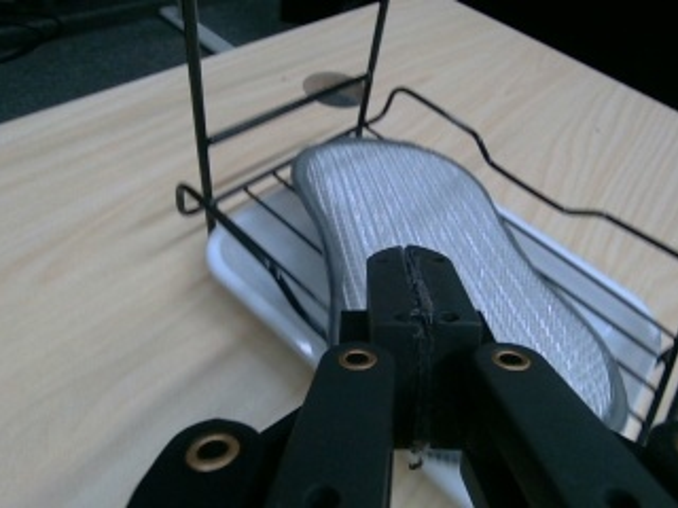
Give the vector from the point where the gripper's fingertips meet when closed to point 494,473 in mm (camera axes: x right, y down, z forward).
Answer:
(7, 26, -44)

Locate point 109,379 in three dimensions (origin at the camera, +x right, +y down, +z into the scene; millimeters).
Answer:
(-91, 50, 185)

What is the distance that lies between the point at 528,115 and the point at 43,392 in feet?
1.196

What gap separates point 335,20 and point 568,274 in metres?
0.318

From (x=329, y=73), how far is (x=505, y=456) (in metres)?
0.346

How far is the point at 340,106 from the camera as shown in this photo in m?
0.332

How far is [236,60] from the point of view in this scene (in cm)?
35.1

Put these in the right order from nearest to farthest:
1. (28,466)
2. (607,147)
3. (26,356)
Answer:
(28,466) < (26,356) < (607,147)

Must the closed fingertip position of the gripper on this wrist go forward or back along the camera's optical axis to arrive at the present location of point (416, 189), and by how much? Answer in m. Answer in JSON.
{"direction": "forward", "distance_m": 0.087}

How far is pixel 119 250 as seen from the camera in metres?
0.226

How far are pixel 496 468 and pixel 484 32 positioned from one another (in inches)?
18.89

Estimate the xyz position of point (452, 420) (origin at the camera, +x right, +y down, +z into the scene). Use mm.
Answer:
(20, 29, 79)

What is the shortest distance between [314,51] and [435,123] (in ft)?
0.400

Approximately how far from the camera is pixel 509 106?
36.8 cm

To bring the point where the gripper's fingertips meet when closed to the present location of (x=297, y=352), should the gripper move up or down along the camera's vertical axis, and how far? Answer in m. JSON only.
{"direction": "down", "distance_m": 0.033}

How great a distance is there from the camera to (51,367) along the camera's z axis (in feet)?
0.610

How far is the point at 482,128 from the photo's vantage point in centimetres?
34.2

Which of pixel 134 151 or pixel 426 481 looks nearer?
pixel 426 481

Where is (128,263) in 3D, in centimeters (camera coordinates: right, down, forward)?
(-9.9, 0.4, 22.2)

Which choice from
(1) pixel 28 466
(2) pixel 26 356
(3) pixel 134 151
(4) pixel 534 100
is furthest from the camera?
(4) pixel 534 100

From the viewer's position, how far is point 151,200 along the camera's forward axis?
249mm

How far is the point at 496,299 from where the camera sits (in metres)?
0.166

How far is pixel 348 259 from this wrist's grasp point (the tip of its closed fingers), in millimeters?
59

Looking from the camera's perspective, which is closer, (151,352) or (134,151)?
(151,352)

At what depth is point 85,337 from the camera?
19.6 centimetres

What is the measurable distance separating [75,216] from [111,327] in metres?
0.070

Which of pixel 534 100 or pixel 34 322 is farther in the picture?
pixel 534 100
